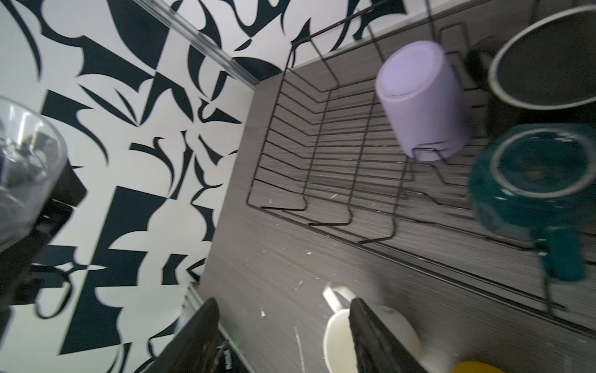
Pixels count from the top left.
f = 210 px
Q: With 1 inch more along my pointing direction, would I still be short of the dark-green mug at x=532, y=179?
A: Yep
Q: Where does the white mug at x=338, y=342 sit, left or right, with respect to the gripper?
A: Right
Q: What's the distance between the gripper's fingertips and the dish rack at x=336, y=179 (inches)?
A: 13.4 inches
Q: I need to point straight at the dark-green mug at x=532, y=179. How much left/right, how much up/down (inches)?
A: Right: 6.5 inches, then up: 1.2 inches
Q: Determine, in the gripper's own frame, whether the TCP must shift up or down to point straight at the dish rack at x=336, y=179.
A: Down
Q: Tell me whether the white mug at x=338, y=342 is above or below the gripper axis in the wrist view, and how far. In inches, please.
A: Down: 7.1 inches
